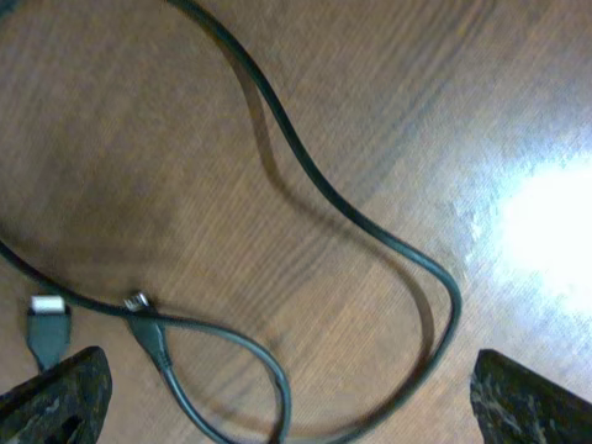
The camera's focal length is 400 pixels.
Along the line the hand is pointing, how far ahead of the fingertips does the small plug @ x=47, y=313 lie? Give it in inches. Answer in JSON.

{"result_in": 4.1}

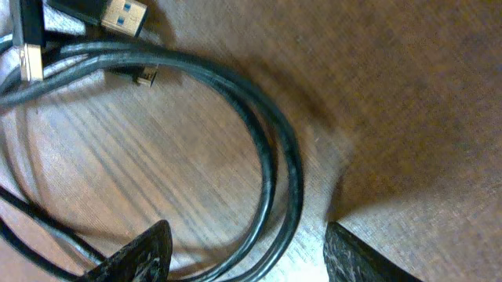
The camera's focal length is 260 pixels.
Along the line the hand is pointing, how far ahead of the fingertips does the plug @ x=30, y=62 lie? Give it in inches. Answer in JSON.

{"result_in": 1.2}

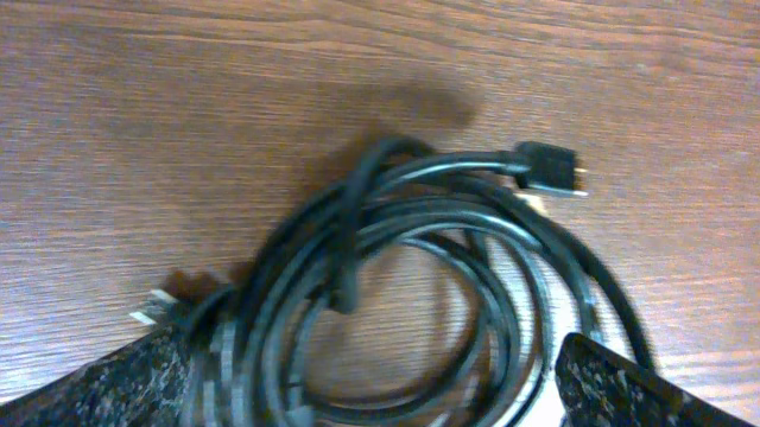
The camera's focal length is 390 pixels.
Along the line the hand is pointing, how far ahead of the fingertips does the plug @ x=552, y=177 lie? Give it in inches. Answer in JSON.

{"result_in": 1.7}

